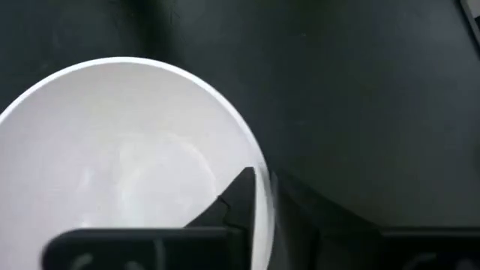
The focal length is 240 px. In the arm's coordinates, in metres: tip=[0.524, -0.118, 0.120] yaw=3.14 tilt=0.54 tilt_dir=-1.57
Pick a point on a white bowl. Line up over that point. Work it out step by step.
White bowl: at (129, 143)
Where the gripper would land: (254, 182)
Offset right in the picture ≈ -0.082 m
Offset up in the picture ≈ 0.024 m
Picture right, in the arm's axes = (cos(yaw), sin(yaw)) = (cos(3.14), sin(3.14)) = (-1.000, 0.002)
Picture up, in the arm's axes = (-sin(yaw), cos(yaw)) = (-0.002, -1.000)
Move = offset right × picture right + offset up × picture up = -0.082 × (-1.000, 0.002) + 0.024 × (-0.002, -1.000) = (0.082, -0.024) m
Goal = tip + move = (0.524, -0.118) + (0.082, -0.024) = (0.606, -0.142) m
Distance to move = √(0.082² + (-0.024)²) = 0.085 m
Lined up before the move (within 0.02 m)? 0.085 ≥ 0.02, so no
